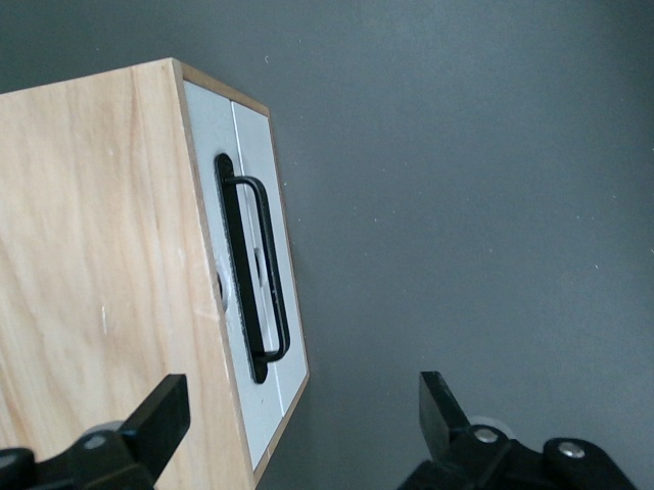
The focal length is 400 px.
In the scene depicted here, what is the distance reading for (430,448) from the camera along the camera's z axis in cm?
13.3

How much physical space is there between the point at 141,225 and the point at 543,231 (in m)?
0.414

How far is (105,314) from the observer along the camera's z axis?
0.317 metres

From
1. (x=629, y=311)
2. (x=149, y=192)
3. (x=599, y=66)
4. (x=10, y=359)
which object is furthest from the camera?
(x=629, y=311)

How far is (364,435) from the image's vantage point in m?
0.531

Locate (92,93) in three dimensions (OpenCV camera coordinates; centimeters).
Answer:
(-17.4, -11.4, 28.8)

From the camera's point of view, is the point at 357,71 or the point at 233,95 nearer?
the point at 233,95

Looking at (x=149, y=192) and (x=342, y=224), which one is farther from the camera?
(x=342, y=224)

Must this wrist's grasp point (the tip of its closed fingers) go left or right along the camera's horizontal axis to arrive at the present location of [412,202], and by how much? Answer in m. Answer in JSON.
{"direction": "right", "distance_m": 0.107}

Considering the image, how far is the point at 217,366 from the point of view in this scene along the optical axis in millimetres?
306

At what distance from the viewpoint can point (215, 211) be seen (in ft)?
1.036

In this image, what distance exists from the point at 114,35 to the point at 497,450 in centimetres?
60.0

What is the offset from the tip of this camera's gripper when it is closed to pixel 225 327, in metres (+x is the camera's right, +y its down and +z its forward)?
(-0.071, -0.001, 0.145)

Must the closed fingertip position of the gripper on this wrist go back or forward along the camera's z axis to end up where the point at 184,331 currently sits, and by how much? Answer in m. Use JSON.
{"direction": "forward", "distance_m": 0.142}

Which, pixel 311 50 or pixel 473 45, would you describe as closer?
pixel 473 45

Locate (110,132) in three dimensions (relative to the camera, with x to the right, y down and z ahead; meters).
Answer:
(-0.162, -0.086, 0.290)

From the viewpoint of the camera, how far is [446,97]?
17.42 inches

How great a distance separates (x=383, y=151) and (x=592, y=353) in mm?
342

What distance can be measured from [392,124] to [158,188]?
278 millimetres

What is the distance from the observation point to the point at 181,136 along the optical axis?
0.281 metres

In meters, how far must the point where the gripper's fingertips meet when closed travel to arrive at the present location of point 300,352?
0.341

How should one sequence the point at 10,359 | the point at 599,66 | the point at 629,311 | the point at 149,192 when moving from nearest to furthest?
the point at 149,192 → the point at 10,359 → the point at 599,66 → the point at 629,311

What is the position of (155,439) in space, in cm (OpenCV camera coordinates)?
(-5.5, 6.0, 12.3)

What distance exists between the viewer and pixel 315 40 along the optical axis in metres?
0.456

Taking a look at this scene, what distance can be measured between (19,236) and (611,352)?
611 mm

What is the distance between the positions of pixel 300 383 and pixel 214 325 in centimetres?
22.1

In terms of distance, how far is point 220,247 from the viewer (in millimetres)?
316
